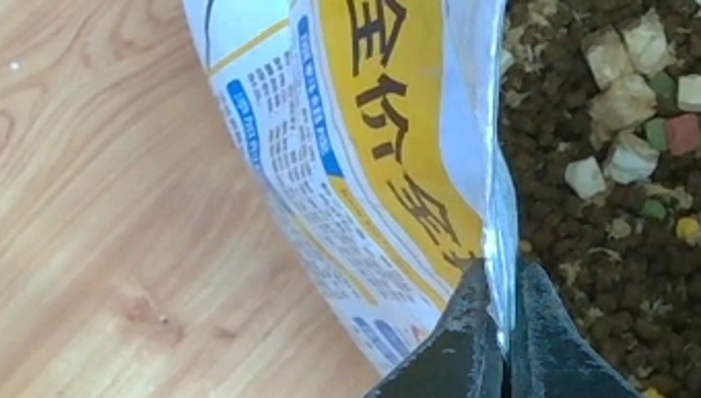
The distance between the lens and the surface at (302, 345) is 39.7 cm.
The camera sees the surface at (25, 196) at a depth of 39.3 cm.
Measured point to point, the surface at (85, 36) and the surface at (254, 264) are 11.7 cm apart.
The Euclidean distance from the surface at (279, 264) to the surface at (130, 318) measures 6.4 cm.
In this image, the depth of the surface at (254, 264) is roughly 39.5 cm.
